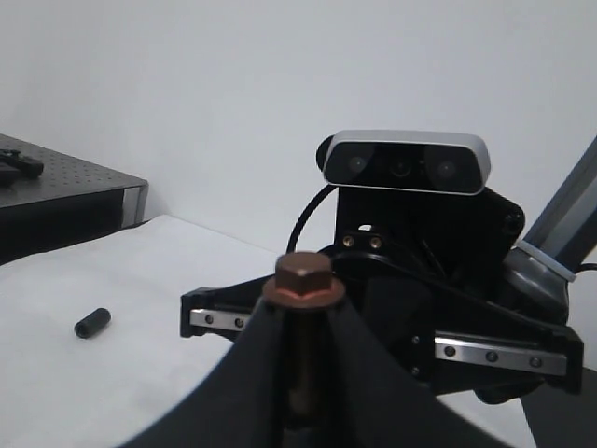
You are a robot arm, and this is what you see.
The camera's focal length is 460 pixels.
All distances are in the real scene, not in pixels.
Going straight from the spot at x=200, y=220 to the spot at x=388, y=340 covers 0.685 m.
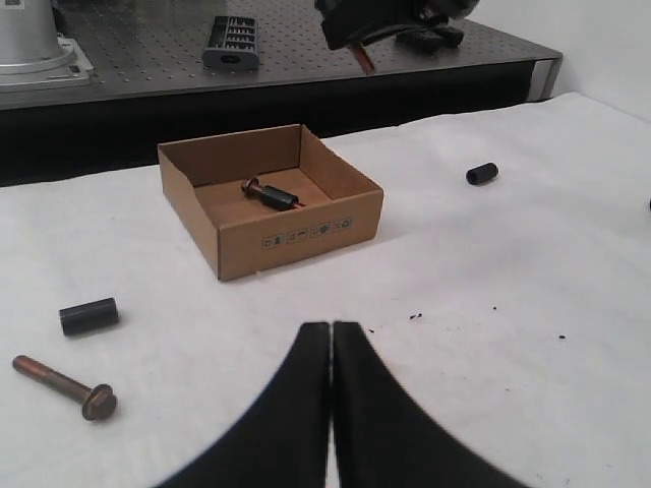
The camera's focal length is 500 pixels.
Going straight from the spot at x=350, y=106 to the spot at x=631, y=318 covers 0.415 m.
